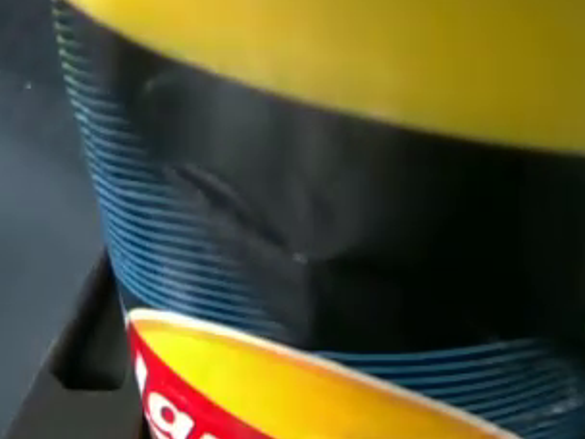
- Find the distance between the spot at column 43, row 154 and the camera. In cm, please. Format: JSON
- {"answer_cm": 41.5}
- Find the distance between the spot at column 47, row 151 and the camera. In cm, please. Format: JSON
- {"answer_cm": 41.5}
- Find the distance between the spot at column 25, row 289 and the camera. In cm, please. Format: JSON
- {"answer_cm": 33.7}
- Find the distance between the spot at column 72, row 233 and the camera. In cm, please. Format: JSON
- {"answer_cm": 36.8}
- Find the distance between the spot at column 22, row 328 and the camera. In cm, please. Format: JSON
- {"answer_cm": 32.0}
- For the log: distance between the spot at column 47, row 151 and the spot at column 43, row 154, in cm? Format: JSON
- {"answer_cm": 0.4}
